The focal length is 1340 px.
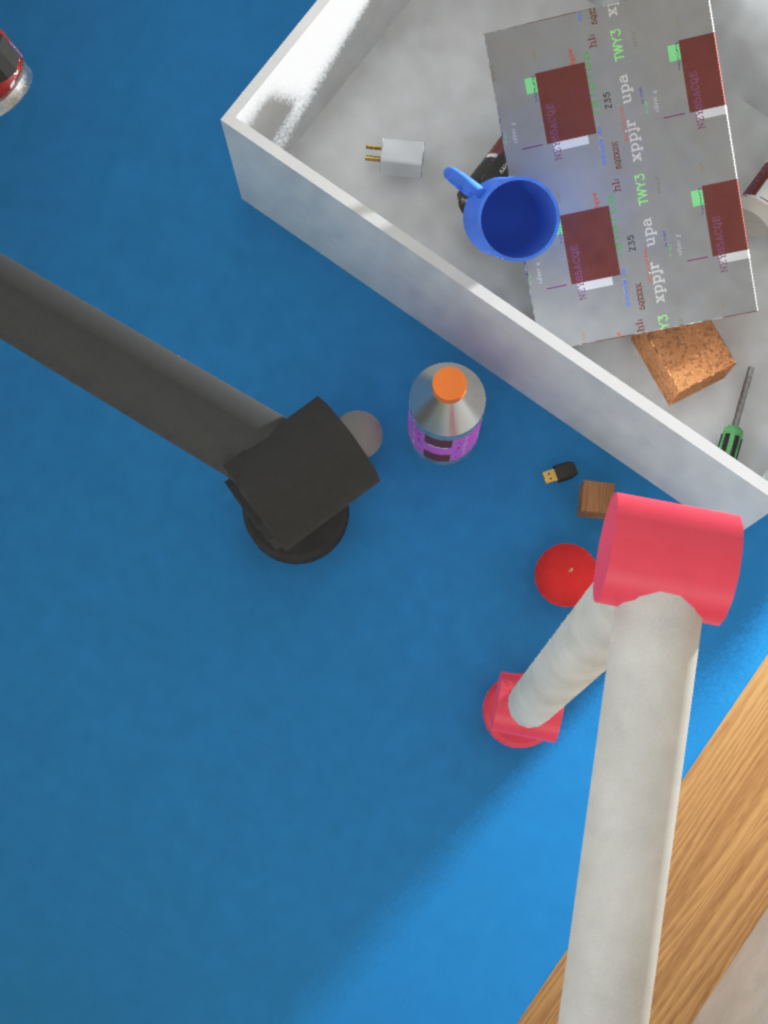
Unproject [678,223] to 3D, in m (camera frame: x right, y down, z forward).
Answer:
(0.267, -0.261, 1.210)

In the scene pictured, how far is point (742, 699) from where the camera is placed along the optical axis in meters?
1.896

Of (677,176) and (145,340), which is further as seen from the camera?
(677,176)

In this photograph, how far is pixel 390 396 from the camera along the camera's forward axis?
1.330 metres

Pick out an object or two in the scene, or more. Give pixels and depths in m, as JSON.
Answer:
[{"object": "cube", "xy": [594, 499], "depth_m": 1.278}, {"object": "bottle", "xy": [445, 413], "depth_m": 1.184}]

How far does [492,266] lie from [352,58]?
25.8 cm

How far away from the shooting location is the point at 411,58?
4.580 feet

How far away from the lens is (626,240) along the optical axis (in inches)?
48.03

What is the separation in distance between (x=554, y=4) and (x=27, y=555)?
2.584 ft

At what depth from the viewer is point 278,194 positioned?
4.209ft

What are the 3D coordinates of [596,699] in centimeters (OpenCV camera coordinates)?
(20.2, 17.8, 127.2)

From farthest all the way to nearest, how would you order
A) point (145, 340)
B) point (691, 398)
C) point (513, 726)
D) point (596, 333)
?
point (691, 398) → point (596, 333) → point (513, 726) → point (145, 340)

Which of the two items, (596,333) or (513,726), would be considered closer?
(513,726)

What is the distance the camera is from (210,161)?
1.379m

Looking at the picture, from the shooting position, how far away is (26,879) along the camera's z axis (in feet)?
4.085

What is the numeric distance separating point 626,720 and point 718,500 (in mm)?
672

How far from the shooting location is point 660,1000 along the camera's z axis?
5.971 ft

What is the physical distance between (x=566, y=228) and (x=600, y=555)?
664 mm
